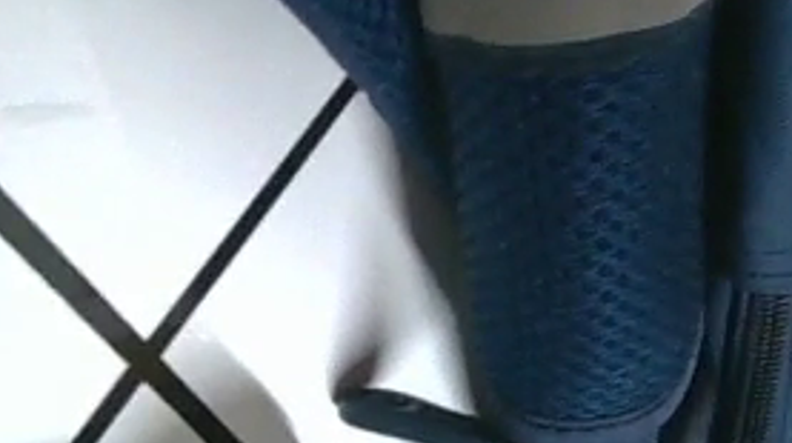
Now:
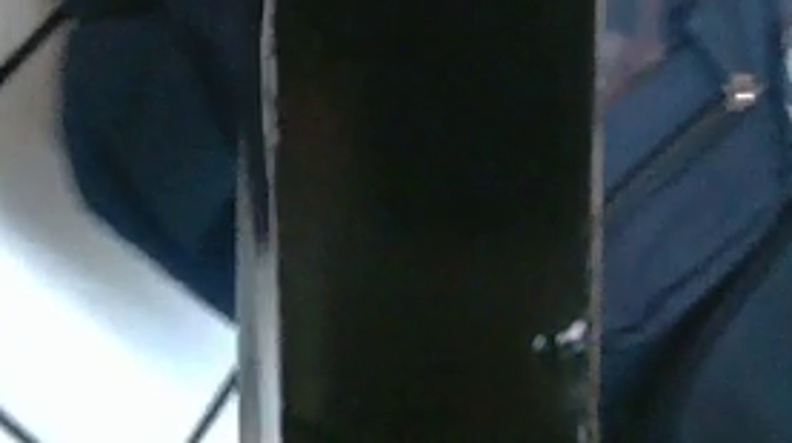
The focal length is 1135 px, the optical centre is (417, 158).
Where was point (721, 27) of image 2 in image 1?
out of view
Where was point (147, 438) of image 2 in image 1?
[177, 200]
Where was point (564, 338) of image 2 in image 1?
moved
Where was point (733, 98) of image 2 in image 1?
out of view
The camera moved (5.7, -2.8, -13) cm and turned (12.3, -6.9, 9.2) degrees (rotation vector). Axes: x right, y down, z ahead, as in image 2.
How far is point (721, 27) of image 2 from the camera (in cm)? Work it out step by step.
Same point in image 1: out of view, so can't triangulate
Depth by eye: about 35.3 cm
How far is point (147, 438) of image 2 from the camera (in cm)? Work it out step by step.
Same point in image 1: (177, 200)
Lens distortion: small
Corrected for the turn = (177, 200) rotated by (-12.3, 6.9, -9.2) degrees = (341, 474)
Shift in x = 341 - 147 = 194 px
Pixels from centre = 341 - 417 = -76 px
Depth = (focal length * move right - pixels from centre * move ahead) / shift = (1135 * 5.7 - (-76) * (-13)) / 194 = (6469.5 - 988) / 194 = 5481.5 / 194 = 28.3 cm
